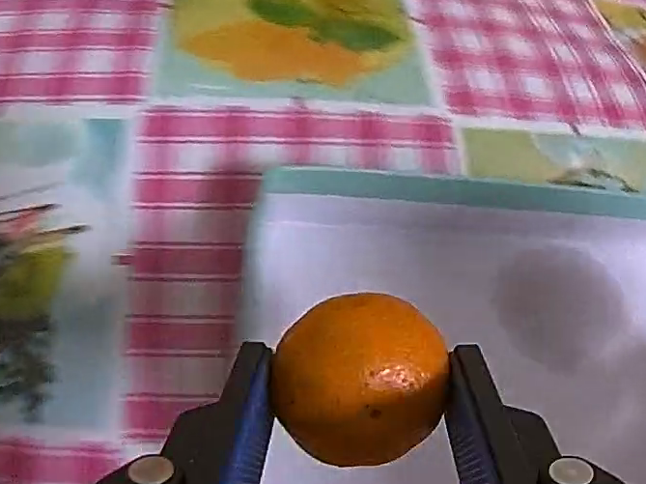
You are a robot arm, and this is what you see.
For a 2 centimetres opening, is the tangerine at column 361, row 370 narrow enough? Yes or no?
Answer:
no
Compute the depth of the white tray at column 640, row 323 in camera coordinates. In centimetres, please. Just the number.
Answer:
21.2
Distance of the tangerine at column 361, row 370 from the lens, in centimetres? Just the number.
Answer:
10.0
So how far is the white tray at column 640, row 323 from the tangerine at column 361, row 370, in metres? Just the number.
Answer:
0.159
